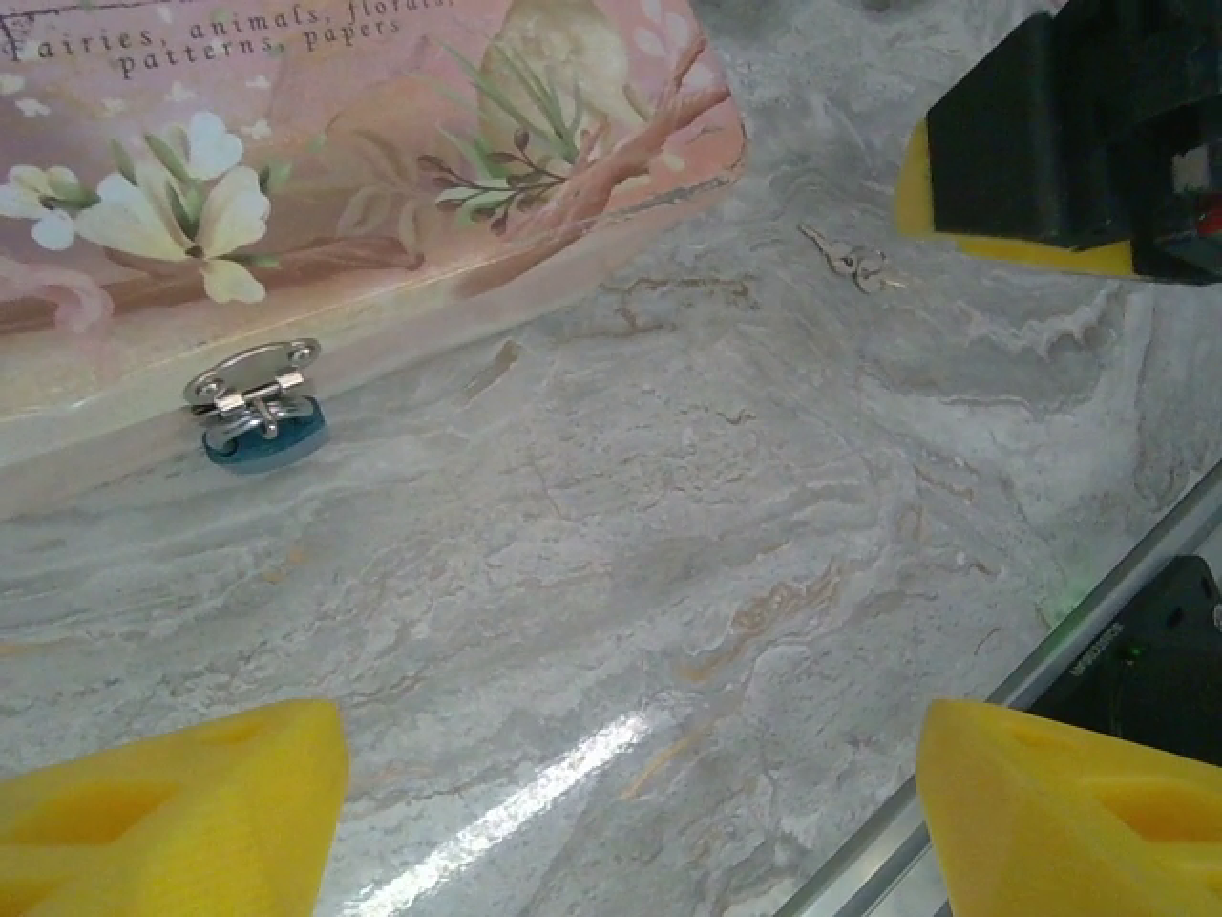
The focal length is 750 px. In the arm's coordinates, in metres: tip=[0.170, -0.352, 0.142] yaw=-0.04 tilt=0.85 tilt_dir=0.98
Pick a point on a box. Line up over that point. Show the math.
Box: at (384, 180)
Spot straight below the gripper: (382, 684)
Offset right in the image ≈ -0.027 m
Offset up in the image ≈ 0.091 m
Image right, in the arm's axes = (cos(yaw), sin(yaw)) = (cos(-0.04), sin(-0.04)) = (0.999, -0.040)
Image up, in the arm's axes = (-sin(yaw), cos(yaw)) = (0.040, 0.999)
Move = offset right × image right + offset up × image up = -0.027 × (0.999, -0.040) + 0.091 × (0.040, 0.999) = (-0.023, 0.092) m
Goal = tip + move = (0.170, -0.352) + (-0.023, 0.092) = (0.147, -0.260) m
Length of the move = √((-0.023)² + 0.092²) = 0.095 m
Lined up to begin with (within 0.02 m)? 0.095 ≥ 0.02, so no
